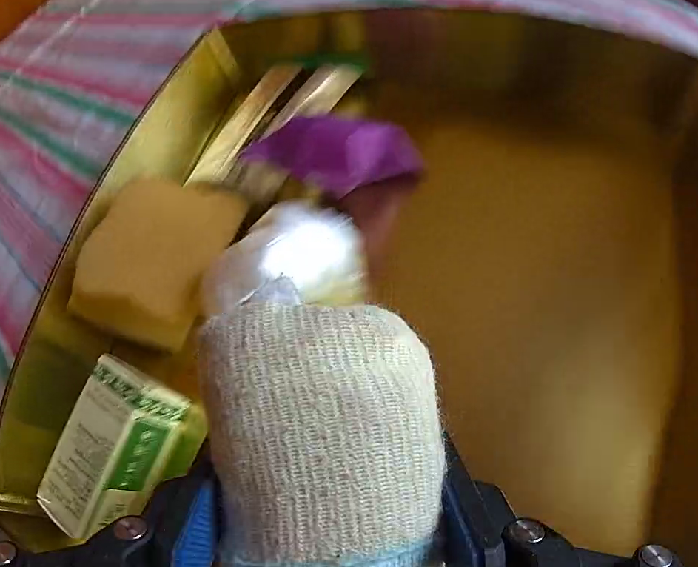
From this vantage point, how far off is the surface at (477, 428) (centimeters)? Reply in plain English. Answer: The surface at (477, 428) appears at a camera distance of 15.7 centimeters.
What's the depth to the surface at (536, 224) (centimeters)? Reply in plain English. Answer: The distance from the camera to the surface at (536, 224) is 18.7 centimeters.
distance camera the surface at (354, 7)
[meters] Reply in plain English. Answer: In camera coordinates, the surface at (354, 7) has a depth of 0.203 meters.
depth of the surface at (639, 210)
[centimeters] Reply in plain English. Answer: The distance from the camera to the surface at (639, 210) is 18.0 centimeters.
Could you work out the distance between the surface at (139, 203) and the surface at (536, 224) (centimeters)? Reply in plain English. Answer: Between the surface at (139, 203) and the surface at (536, 224), the distance is 17.5 centimeters.
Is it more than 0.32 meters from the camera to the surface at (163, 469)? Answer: No.
